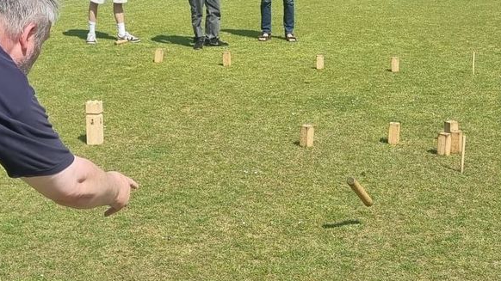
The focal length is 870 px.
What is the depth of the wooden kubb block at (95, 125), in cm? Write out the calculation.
Edge pixels: (94, 100), (95, 145)
Physical span: about 37.9 cm
Apparent span = sqrt((95 - 94)^2 + (145 - 100)^2) = 45 px
Distance = focal length * physical span / apparent span = 870 * 37.9 / 45 = 732.7 cm
